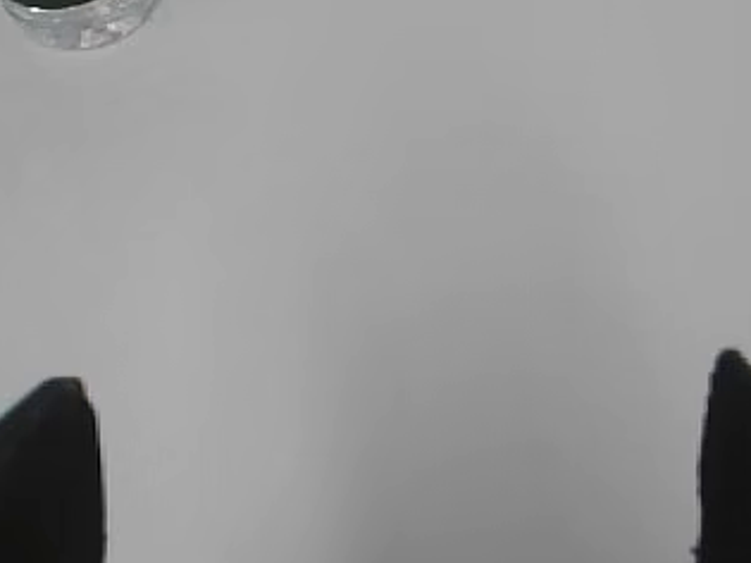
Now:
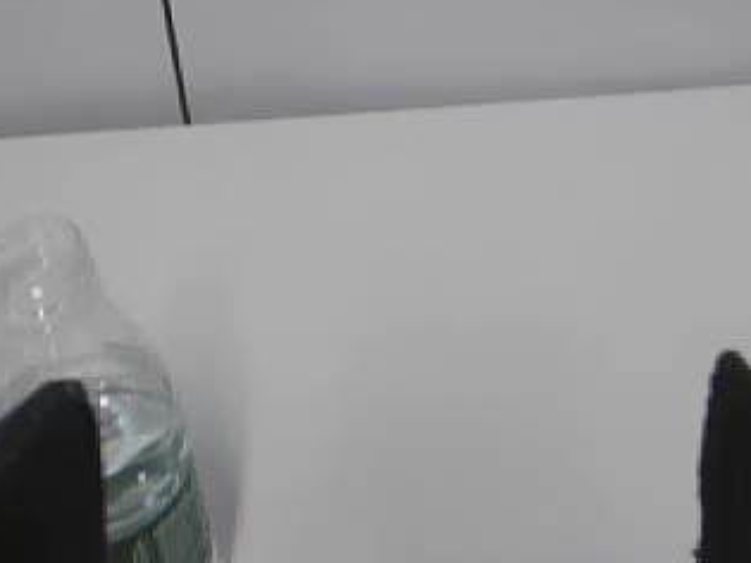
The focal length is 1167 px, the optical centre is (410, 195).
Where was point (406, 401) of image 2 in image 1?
out of view
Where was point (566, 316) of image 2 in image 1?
out of view
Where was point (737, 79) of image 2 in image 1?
out of view
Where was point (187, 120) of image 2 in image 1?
out of view
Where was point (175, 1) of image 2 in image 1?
out of view
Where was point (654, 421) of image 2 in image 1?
out of view
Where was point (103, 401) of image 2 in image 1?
out of view
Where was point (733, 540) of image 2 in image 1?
on the gripper
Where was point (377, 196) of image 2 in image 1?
out of view
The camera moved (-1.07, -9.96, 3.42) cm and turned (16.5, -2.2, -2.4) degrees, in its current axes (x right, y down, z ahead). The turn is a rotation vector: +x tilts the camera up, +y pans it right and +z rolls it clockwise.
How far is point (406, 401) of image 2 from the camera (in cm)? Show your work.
In image 1: out of view, so can't triangulate
Estimated depth ≈ 51.0 cm
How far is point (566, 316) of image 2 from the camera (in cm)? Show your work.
In image 1: out of view, so can't triangulate
Estimated depth ≈ 54.9 cm
